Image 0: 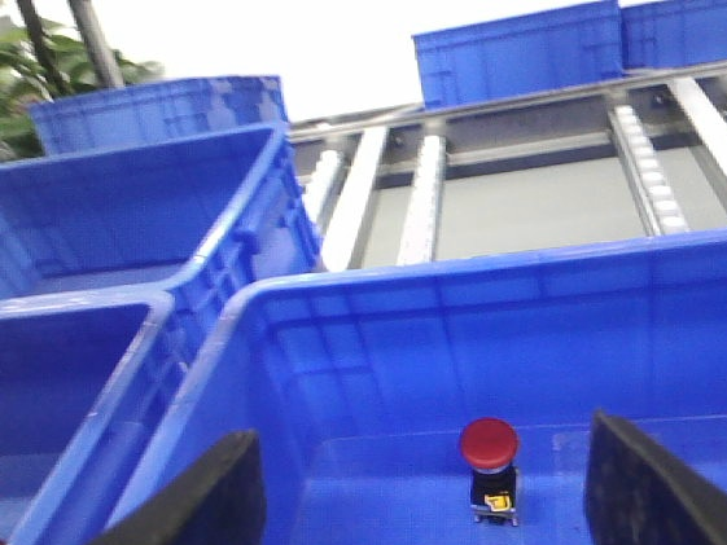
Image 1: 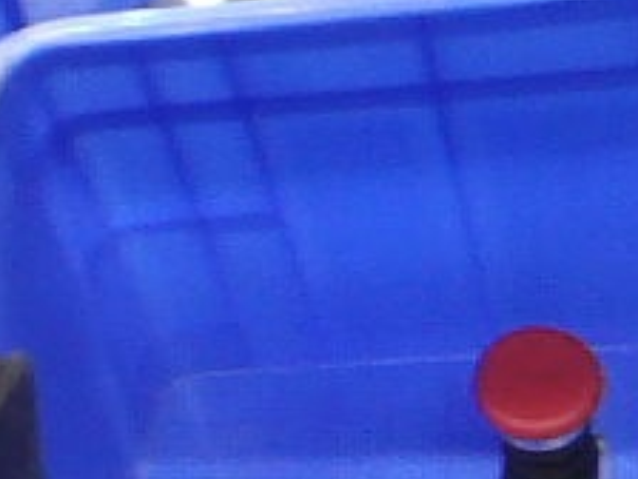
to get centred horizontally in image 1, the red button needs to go left.
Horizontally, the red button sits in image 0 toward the right.
